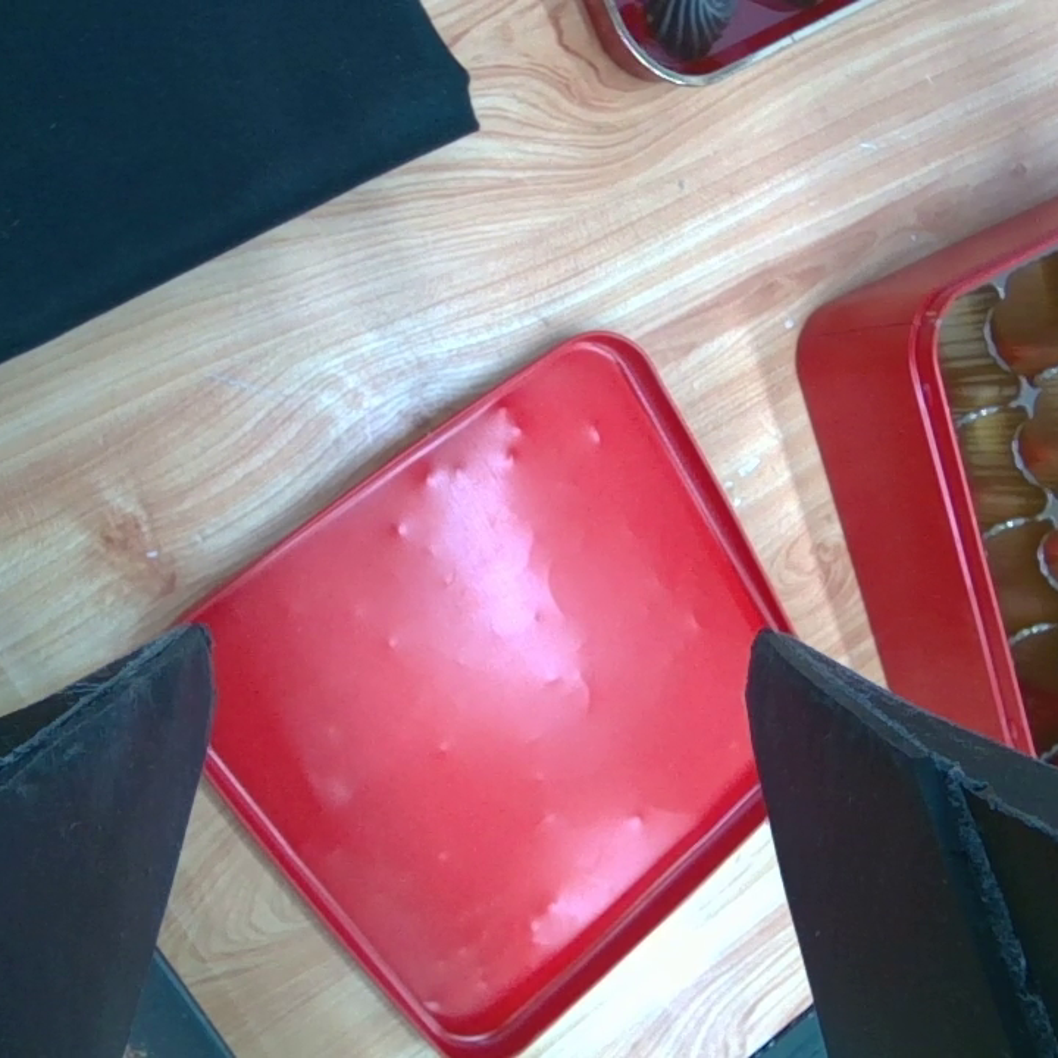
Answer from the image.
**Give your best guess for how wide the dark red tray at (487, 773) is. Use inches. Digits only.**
7.5

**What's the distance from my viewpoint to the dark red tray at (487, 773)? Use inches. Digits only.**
12.4

